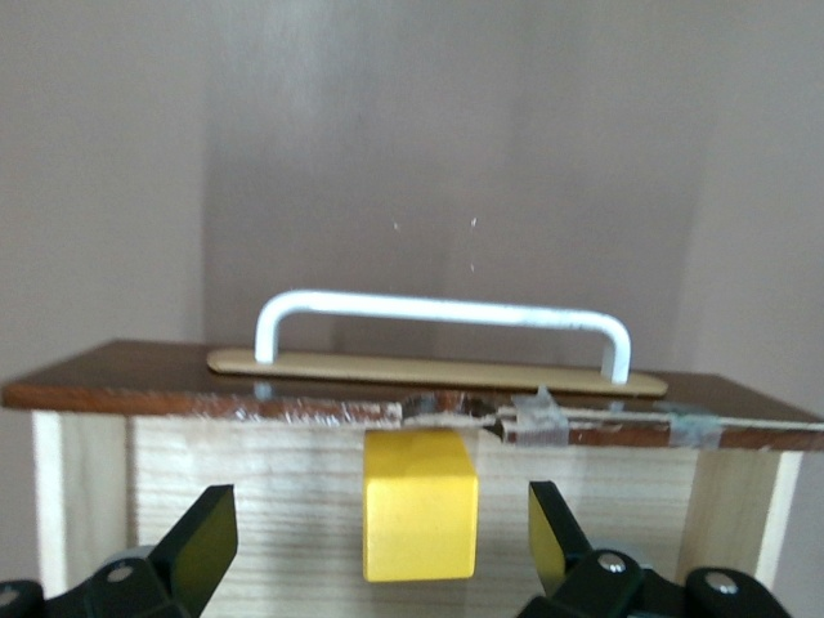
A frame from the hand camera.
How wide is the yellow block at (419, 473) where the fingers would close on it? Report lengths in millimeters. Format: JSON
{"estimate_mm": 47}
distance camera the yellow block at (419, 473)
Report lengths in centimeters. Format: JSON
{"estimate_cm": 21.1}
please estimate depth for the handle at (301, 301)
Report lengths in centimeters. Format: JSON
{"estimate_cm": 20.7}
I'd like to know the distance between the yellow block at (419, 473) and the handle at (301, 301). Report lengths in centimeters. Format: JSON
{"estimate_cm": 8.7}
